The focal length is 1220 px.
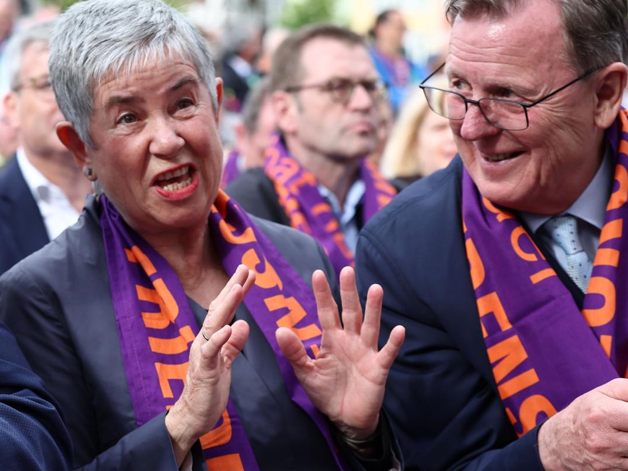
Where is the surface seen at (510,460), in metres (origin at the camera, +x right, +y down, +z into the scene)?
(0.48, 0.56, 3.06)

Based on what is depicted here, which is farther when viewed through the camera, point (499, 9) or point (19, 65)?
point (19, 65)

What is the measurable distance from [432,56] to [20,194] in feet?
47.4

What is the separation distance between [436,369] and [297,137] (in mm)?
2897

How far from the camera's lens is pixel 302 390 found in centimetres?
323

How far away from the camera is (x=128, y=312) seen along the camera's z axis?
10.4 ft

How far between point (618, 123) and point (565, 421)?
103 cm

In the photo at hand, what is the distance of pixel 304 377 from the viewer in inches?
123

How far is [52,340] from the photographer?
3139 mm

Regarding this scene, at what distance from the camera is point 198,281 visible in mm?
3438

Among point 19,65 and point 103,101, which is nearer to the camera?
point 103,101

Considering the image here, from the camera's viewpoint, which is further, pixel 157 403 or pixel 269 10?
pixel 269 10

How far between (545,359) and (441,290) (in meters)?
0.34

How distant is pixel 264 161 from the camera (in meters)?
6.10

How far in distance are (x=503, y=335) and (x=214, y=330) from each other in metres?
0.85

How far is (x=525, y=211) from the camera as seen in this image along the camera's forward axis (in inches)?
135

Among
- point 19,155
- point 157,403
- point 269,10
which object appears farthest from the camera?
point 269,10

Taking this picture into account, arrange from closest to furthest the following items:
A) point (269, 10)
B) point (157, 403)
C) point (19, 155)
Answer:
1. point (157, 403)
2. point (19, 155)
3. point (269, 10)

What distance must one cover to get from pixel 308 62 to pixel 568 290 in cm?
310

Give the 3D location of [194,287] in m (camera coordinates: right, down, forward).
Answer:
(-0.34, 0.15, 3.42)

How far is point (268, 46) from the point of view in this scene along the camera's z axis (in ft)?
43.2

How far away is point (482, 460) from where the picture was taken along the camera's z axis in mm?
3187

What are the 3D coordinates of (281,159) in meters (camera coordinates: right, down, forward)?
(-0.15, -0.36, 5.81)
